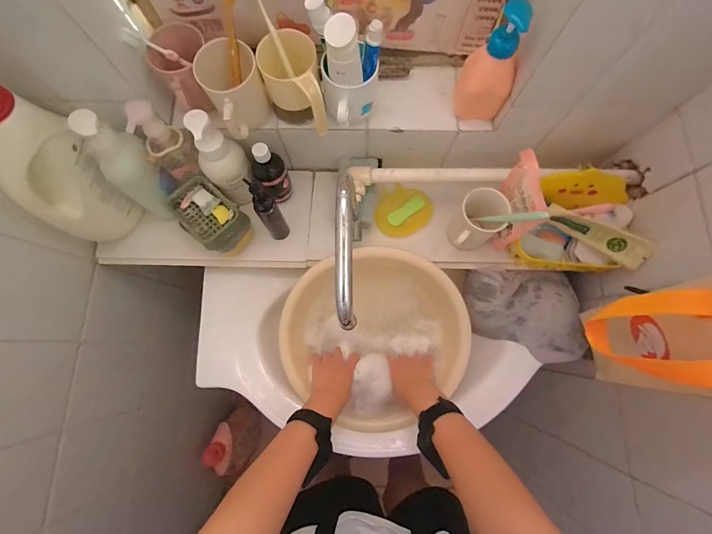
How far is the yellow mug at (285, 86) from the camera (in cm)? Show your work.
Edges: (302, 32), (318, 133)
Real span ≈ 15.2 cm
Span in the image = √((318 − 302)² + (133 − 32)²) = 102 px
Focal length ≈ 320 px
Depth = focal length × real span ÷ span in the image = 320 × 15.2 ÷ 102 = 47.7 cm
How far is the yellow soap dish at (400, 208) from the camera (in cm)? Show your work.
Edges: (374, 211), (433, 211)
Real span ≈ 11.3 cm
Span in the image = 433 − 374 = 59 px
Depth = focal length × real span ÷ span in the image = 320 × 11.3 ÷ 59 = 61.3 cm
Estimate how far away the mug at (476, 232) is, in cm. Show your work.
Edges: (496, 190), (460, 250)
Real span ≈ 12.2 cm
Span in the image = √((496 − 460)² + (250 − 190)²) = 70 px
Depth = focal length × real span ÷ span in the image = 320 × 12.2 ÷ 70 = 55.8 cm
